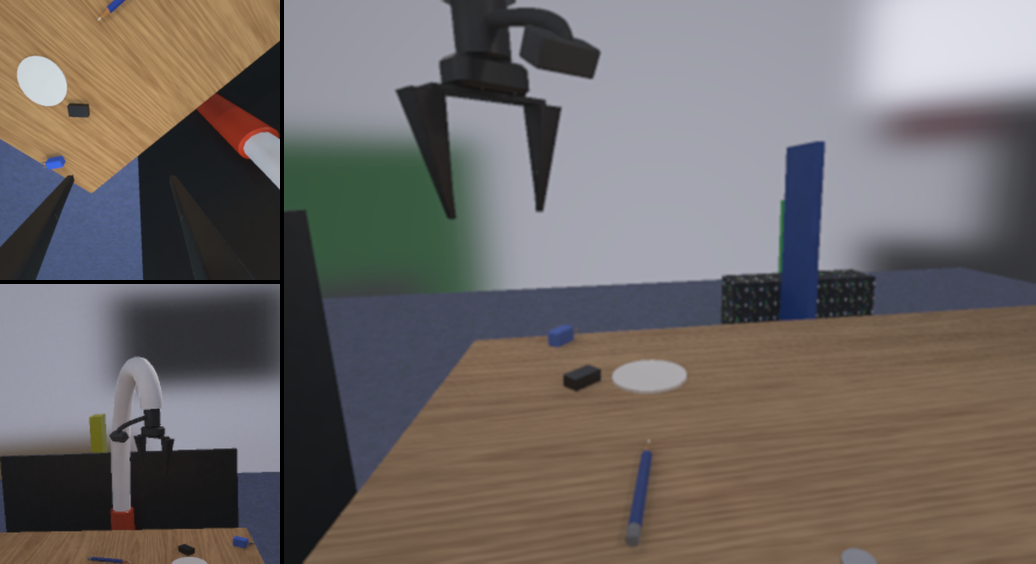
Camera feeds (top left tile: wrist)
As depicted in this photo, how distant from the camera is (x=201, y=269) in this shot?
3.58 inches

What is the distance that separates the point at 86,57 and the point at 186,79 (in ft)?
0.666

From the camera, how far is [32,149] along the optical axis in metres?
0.404

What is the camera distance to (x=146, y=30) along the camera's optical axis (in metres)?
0.282

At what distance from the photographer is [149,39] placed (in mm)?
290

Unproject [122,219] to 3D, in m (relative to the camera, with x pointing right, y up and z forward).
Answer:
(-0.225, -0.981, 1.998)

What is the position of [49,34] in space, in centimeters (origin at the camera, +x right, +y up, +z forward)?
(-16.5, 19.2, 27.6)

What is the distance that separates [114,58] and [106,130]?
0.161m

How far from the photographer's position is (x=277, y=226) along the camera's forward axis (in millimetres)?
340

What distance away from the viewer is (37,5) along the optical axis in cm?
25.4

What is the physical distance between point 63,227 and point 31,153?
6.982 feet

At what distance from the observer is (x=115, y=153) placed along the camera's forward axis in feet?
1.383

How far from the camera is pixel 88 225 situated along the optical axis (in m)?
2.051

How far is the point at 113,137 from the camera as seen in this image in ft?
1.300

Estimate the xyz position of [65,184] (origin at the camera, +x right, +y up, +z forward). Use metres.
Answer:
(-0.067, -0.040, 0.139)

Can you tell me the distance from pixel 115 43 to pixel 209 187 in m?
0.455

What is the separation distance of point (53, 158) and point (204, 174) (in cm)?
45.8
